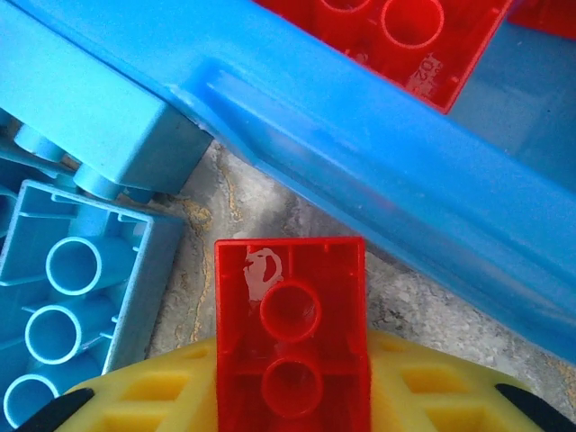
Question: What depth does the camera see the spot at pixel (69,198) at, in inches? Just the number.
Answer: 3.5

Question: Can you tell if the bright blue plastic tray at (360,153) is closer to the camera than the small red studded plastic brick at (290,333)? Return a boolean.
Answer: True

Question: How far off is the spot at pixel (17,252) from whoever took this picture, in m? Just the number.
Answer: 0.089

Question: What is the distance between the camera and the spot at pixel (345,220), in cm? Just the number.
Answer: 7.2

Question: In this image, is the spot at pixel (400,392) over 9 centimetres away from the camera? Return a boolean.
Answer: False

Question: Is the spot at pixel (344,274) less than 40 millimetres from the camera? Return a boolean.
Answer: False

